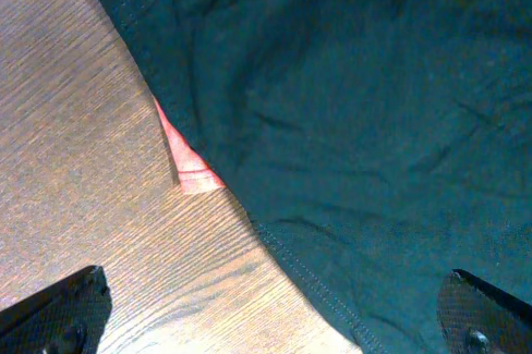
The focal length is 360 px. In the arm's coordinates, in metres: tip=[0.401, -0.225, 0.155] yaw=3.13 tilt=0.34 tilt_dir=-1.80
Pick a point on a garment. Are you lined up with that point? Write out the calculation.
Garment: at (389, 93)
Spot straight below the gripper: (258, 187)
Gap right in the picture ≈ 0.086 m
Gap up in the picture ≈ 0.064 m
Picture right, in the arm's axes = (cos(yaw), sin(yaw)) = (cos(3.13), sin(3.13)) = (-1.000, 0.012)
Picture up, in the arm's axes = (-sin(yaw), cos(yaw)) = (-0.012, -1.000)
Move = gap right × picture right + gap up × picture up = 0.086 × (-1.000, 0.012) + 0.064 × (-0.012, -1.000) = (-0.087, -0.063) m
New position = tip + move = (0.401, -0.225) + (-0.087, -0.063) = (0.314, -0.288) m
Distance to move = √((-0.087)² + (-0.063)²) = 0.107 m
Lined up (within 0.02 m)? 0.107 ≥ 0.02, so no
